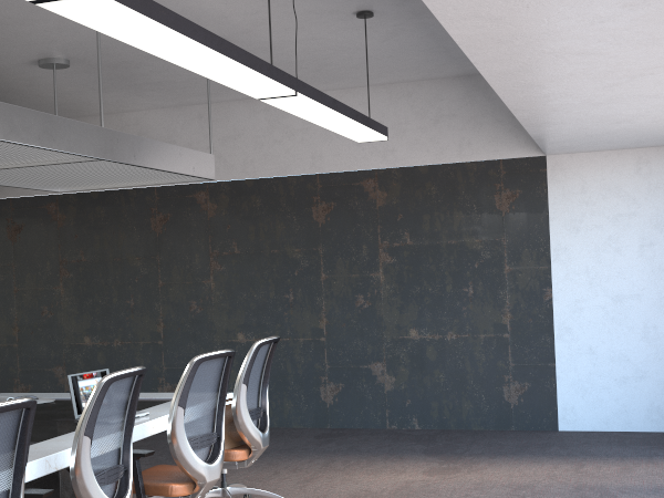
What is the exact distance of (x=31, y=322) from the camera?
35.2ft

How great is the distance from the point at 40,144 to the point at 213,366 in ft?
4.99

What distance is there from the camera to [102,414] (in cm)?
447

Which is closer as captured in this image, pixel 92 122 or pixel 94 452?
pixel 94 452

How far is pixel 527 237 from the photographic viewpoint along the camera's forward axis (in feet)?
30.3

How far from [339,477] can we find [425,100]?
153 inches

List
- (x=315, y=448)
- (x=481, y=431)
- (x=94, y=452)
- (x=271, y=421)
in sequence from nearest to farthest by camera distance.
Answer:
(x=94, y=452), (x=315, y=448), (x=481, y=431), (x=271, y=421)

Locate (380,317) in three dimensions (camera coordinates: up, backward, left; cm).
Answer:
(-67, -961, -47)

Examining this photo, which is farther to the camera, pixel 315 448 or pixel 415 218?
pixel 415 218

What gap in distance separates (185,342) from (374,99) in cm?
317

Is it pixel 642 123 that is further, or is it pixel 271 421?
pixel 271 421

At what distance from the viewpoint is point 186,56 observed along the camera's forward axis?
3.93 meters

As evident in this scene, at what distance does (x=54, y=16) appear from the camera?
21.4 feet

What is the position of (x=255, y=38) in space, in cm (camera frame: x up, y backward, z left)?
(159, -744, 58)

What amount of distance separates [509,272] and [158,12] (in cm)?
632

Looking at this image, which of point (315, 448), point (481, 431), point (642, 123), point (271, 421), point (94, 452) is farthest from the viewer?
point (271, 421)

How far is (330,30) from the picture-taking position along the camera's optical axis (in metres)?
7.33

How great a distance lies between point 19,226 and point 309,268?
11.2 feet

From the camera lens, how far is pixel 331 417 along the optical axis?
975cm

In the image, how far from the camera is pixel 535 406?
9187mm

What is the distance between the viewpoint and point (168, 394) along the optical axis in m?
6.81

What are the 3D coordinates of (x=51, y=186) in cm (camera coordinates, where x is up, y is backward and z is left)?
(48, -750, 217)

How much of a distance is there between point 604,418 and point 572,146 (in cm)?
250
